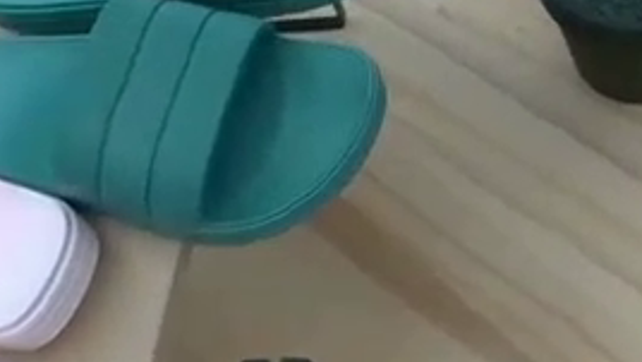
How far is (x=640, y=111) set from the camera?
0.488 metres

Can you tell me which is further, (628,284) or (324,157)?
(628,284)

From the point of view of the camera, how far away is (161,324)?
1.151 feet

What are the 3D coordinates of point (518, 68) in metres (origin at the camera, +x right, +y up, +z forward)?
(0.122, 0.070, 0.525)

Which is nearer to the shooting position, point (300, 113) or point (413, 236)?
point (300, 113)

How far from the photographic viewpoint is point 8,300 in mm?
338

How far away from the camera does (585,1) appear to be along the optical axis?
0.434m

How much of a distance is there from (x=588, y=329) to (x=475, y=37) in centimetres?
20.9

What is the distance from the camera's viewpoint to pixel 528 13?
541 millimetres

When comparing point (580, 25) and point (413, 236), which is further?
point (413, 236)

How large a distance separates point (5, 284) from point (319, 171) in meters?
0.154

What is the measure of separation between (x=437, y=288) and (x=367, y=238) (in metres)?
0.056

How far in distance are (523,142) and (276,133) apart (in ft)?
0.665

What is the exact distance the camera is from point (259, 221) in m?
0.334

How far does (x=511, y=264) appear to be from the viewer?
1.534ft

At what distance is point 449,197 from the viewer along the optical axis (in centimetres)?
49.8

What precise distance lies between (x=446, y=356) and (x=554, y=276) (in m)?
0.075

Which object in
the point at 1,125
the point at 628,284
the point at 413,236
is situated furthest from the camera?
the point at 413,236

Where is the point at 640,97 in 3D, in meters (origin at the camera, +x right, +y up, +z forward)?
(0.179, 0.046, 0.481)

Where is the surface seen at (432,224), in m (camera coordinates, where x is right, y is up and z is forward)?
(0.066, -0.028, 0.493)

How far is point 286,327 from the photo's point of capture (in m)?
0.490

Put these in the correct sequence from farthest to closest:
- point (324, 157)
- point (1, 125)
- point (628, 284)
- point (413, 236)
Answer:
1. point (413, 236)
2. point (628, 284)
3. point (1, 125)
4. point (324, 157)

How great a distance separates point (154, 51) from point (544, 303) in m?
0.259
